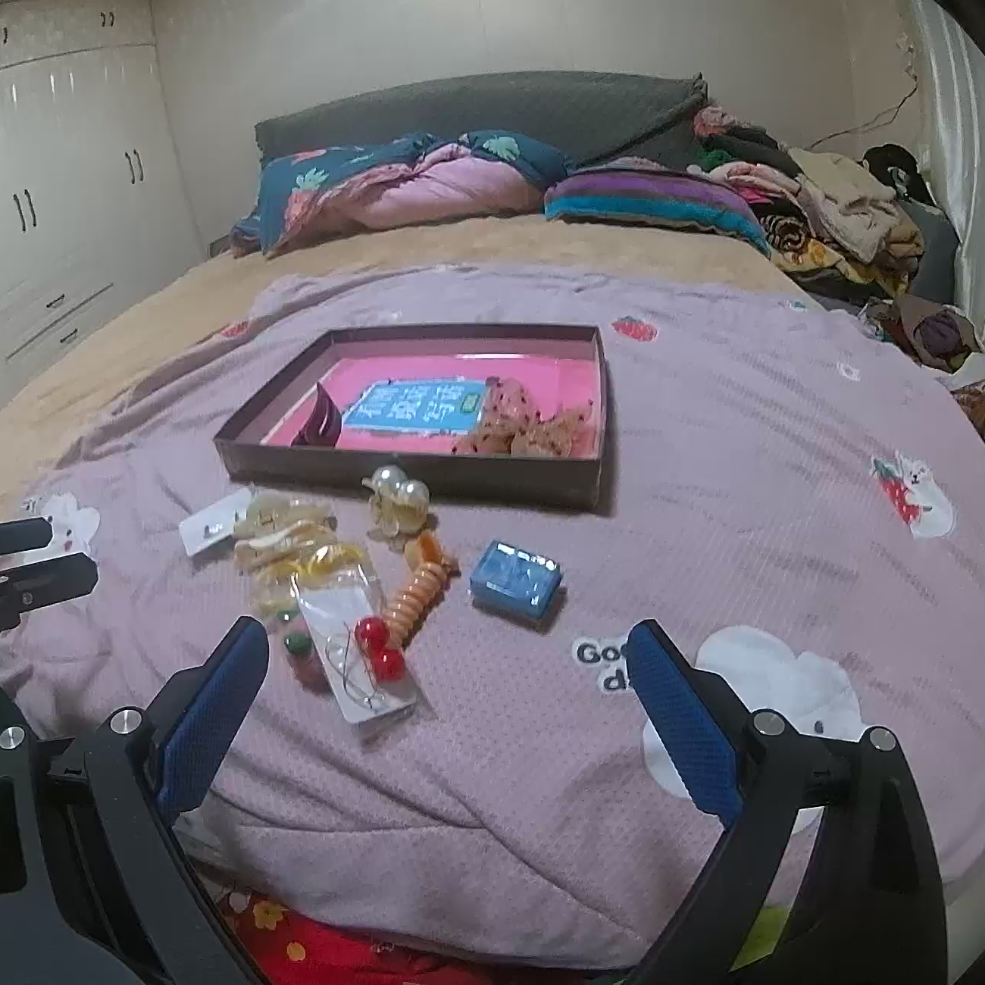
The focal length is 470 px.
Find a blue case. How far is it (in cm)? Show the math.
Position in the image: (516, 580)
Opposite edges: (504, 619), (528, 552)
Span in the image = √((528 - 504)² + (619 - 552)²) = 71 px
Actual span ≈ 3.9 cm
Distance = focal length · actual span / span in the image = 470 · 3.9 / 71 = 25.8 cm
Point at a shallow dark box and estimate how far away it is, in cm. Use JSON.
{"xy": [415, 468], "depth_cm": 30.7}
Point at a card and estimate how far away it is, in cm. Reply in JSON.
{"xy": [376, 656], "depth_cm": 20.9}
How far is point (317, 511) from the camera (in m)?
0.301
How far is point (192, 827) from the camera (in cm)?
19.5
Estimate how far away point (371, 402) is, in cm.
42.8
